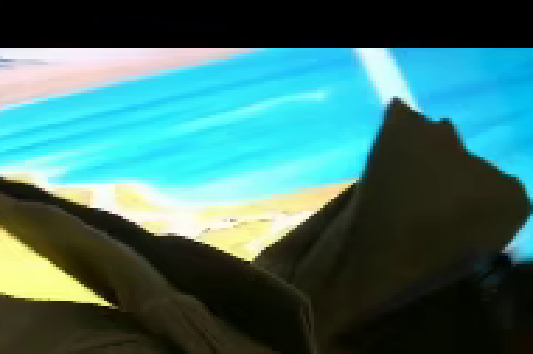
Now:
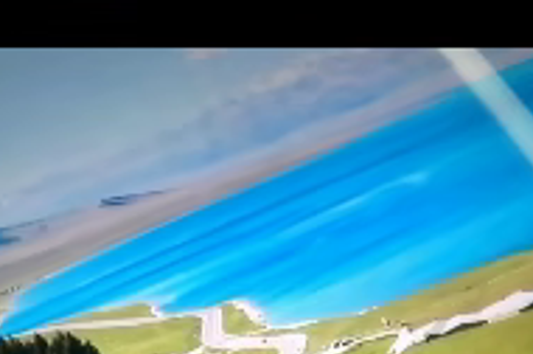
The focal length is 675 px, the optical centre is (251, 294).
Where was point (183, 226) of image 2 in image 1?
[68, 104]
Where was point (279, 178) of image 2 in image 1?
[177, 71]
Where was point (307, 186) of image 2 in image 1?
[206, 85]
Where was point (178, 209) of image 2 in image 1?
[63, 85]
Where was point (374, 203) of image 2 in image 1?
[273, 114]
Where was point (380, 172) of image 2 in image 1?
[282, 84]
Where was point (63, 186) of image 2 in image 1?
out of view
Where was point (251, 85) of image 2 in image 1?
out of view
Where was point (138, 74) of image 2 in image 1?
out of view
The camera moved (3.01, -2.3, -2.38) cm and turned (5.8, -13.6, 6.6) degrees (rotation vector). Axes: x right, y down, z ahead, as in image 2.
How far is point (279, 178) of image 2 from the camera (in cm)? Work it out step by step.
Same point in image 1: (177, 71)
Lens distortion: small
Corrected for the turn = (177, 71) rotated by (-5.8, 13.6, -6.6) degrees = (317, 146)
Disparity in x = 317 - 279 = 38 px
Pixels from centre = 317 - 251 = 66 px
Depth = (focal length * move right - pixels from centre * move ahead) / disparity = (675 * 3.01 - 66 * (-2.38)) / 38 = (2031.75 - (-157.08)) / 38 = 2188.83 / 38 = 57.6 cm
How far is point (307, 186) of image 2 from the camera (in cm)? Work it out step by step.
Same point in image 1: (206, 85)
Lens distortion: small
Corrected for the turn = (206, 85) rotated by (-5.8, 13.6, -6.6) degrees = (347, 154)
Disparity in x = 347 - 307 = 40 px
Pixels from centre = 347 - 251 = 96 px
Depth = (focal length * move right - pixels from centre * move ahead) / disparity = (675 * 3.01 - 96 * (-2.38)) / 40 = (2031.75 - (-228.48)) / 40 = 2260.23 / 40 = 56.5 cm
